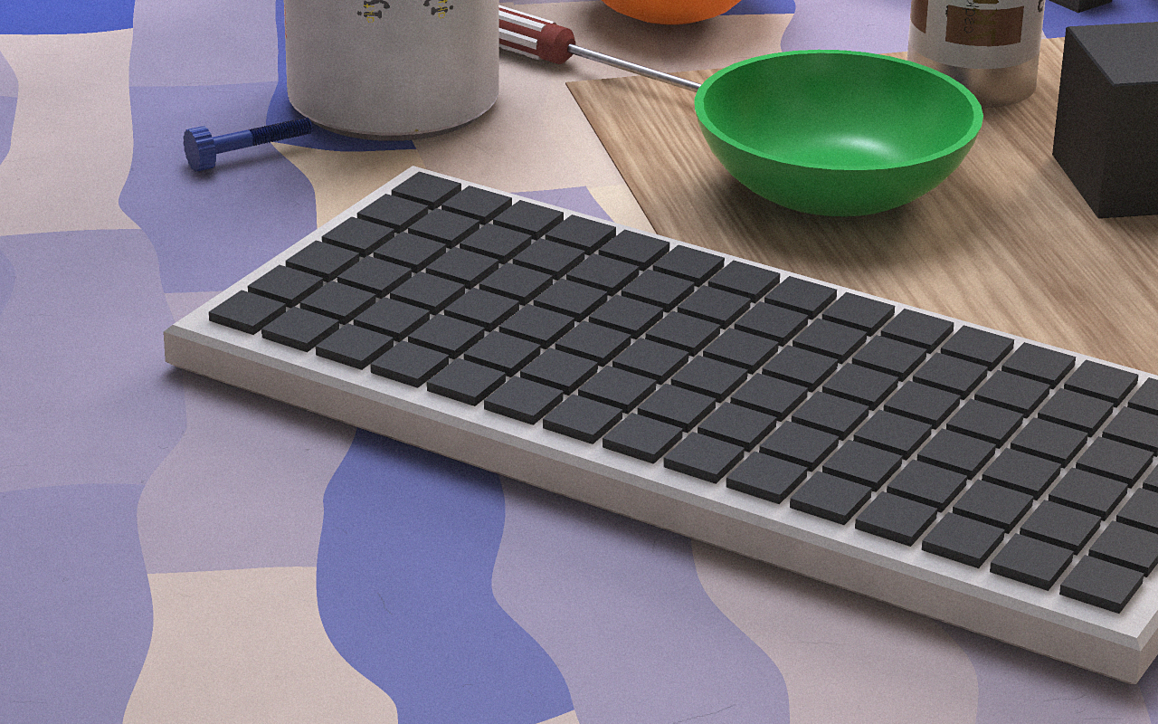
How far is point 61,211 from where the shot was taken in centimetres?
92.8

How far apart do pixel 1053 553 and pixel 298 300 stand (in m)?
0.24

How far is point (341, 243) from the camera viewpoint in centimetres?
87.4

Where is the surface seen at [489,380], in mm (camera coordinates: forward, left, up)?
(802, 25, -5)

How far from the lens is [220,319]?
83.3cm

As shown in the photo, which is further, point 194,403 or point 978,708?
point 194,403

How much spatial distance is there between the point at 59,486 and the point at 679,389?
6.82 inches

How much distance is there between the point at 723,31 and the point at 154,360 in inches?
12.20

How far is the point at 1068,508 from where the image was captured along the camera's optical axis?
2.456 feet

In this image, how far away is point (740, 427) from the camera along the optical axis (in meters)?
0.78

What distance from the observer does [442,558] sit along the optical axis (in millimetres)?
755

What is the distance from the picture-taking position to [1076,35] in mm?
943

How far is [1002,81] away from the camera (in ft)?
3.29

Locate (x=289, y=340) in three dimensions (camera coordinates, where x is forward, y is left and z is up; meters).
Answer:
(0.822, 0.083, 0.006)

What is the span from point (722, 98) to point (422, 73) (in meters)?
0.10

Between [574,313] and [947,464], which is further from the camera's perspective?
[574,313]

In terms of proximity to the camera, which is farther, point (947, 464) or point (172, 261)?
point (172, 261)
